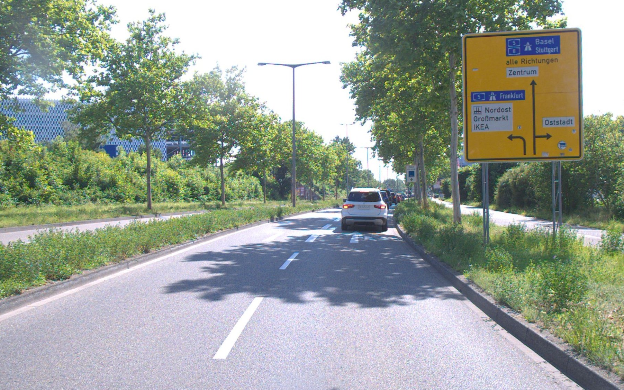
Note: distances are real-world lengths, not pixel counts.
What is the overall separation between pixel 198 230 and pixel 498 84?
9.28 m

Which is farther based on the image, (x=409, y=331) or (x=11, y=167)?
(x=11, y=167)

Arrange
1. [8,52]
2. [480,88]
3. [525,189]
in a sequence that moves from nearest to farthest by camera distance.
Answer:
[480,88] → [8,52] → [525,189]

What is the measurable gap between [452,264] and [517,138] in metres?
4.86

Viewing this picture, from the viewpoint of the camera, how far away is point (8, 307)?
6.86 meters

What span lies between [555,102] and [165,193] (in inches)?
2221

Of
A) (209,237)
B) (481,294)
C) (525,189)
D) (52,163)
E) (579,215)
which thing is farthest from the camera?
(52,163)

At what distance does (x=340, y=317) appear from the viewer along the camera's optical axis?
7005 mm

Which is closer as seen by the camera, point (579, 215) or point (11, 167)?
point (579, 215)

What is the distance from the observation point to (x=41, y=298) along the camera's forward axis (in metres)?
7.62

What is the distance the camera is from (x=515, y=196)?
133ft

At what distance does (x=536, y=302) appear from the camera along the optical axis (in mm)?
6789

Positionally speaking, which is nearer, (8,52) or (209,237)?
(209,237)

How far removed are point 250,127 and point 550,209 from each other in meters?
26.0

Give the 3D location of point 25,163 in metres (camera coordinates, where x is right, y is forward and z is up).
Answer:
(-22.85, 44.81, 2.39)

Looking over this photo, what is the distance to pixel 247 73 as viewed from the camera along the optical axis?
52230mm

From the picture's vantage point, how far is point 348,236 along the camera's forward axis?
19.3 meters

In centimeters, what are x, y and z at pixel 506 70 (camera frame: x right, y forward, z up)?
(488, 1393, 298)

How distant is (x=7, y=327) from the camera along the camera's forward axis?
6301mm

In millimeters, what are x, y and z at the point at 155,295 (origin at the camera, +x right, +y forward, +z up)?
(-2319, 8331, -1426)

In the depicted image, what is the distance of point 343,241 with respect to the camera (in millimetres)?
17456

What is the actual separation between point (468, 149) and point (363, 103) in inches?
740

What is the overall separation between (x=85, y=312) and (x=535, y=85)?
1092 centimetres
